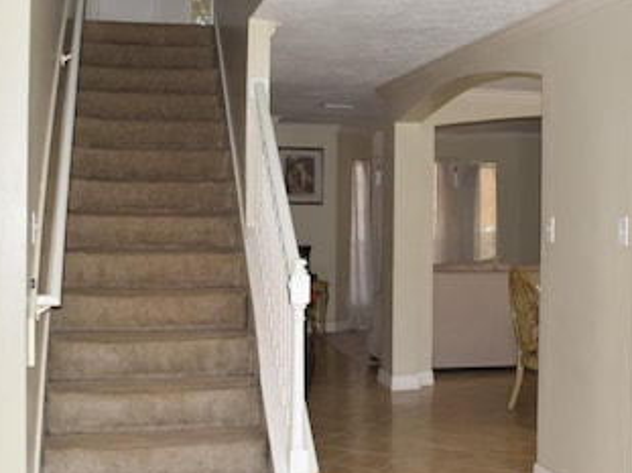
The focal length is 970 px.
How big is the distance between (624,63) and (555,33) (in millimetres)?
743

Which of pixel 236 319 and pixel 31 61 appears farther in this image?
pixel 236 319

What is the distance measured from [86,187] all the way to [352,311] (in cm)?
632

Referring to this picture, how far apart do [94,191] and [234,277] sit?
1.05 meters

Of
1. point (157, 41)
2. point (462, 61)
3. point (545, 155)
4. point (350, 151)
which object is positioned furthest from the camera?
point (350, 151)

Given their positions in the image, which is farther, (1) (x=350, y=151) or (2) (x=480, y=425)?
(1) (x=350, y=151)

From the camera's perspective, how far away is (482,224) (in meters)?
12.3

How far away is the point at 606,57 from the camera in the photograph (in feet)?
13.5

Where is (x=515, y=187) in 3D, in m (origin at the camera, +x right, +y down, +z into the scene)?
(2.60, -0.64, 12.49)

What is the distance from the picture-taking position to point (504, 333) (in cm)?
851

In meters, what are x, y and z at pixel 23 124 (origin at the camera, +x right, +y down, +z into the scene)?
(-1.03, -0.40, 3.60)

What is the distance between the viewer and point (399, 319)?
25.2ft

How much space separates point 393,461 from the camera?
544 cm

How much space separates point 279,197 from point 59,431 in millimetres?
1402

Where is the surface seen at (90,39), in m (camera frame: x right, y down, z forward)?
(-1.58, -1.40, 7.13)

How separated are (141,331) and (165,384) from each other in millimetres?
444

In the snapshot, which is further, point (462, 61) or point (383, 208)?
point (383, 208)

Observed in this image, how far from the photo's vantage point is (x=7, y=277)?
11.9 ft

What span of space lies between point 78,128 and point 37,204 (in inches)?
84.6

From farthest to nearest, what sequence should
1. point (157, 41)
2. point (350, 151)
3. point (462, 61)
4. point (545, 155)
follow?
point (350, 151) > point (157, 41) > point (462, 61) > point (545, 155)

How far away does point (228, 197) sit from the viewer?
228 inches

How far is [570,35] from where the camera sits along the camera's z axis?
14.7 ft

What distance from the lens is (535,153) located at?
12.4m
